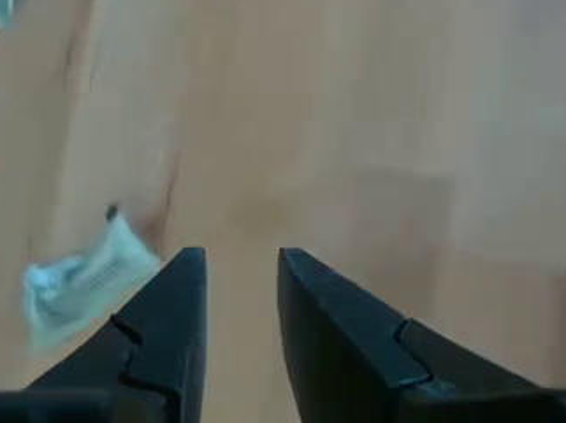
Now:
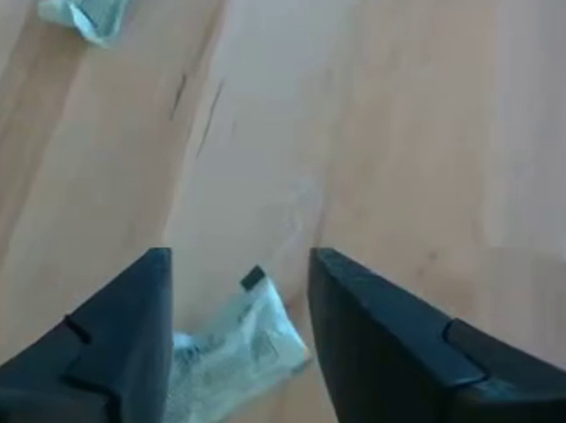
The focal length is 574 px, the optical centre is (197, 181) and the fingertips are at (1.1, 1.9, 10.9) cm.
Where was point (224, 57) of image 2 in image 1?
[98, 15]
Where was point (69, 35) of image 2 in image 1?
out of view
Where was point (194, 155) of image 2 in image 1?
[80, 111]
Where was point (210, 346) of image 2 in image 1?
[82, 268]
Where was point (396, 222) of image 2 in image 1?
[235, 150]
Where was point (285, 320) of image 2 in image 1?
[135, 244]
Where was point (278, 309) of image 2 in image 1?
[127, 236]
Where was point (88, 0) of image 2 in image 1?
out of view
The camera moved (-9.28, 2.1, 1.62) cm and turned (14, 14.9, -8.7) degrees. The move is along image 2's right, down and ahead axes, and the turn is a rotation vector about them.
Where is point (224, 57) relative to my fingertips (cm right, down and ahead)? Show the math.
In image 1: (98, 15)
Lens distortion: small
Corrected for the turn = (98, 15) rotated by (-14, -14.9, 8.7) degrees = (-41, 128)
Parallax in x = -41 - 224 = -265 px
Pixels from centre = -41 - 197 = -238 px
Depth = (focal length * move right - pixels from centre * move ahead) / parallax = (574 * (-9.28) - (-238) * 1.62) / (-265) = (-5326.72 - (-385.56)) / (-265) = -4941.16 / (-265) = 18.6 cm
Right of the camera = (x - centre x) * depth / focal length = (224 - 197) * 18.6 / 574 = 0.9 cm
Down from the camera = (y - centre y) * depth / focal length = (57 - 181) * 18.6 / 574 = -4.0 cm
Offset = (right, down, depth) - fingertips = (0.9, -4.0, 18.6) - (1.1, 1.9, 10.9) = (-0.2, -5.9, 7.7) cm
Would the fingertips close on that exact spot? no
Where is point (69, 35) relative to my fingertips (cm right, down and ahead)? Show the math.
In image 1: out of view, so can't triangulate
Depth ~ 19.8 cm
Right of the camera = (x - centre x) * depth / focal length = (69 - 197) * 19.8 / 574 = -4.4 cm
Down from the camera = (y - centre y) * depth / focal length = (35 - 181) * 19.8 / 574 = -5.0 cm
Offset = (right, down, depth) - fingertips = (-4.4, -5.0, 19.8) - (1.1, 1.9, 10.9) = (-5.5, -6.9, 8.9) cm
Would the fingertips close on that exact spot? no
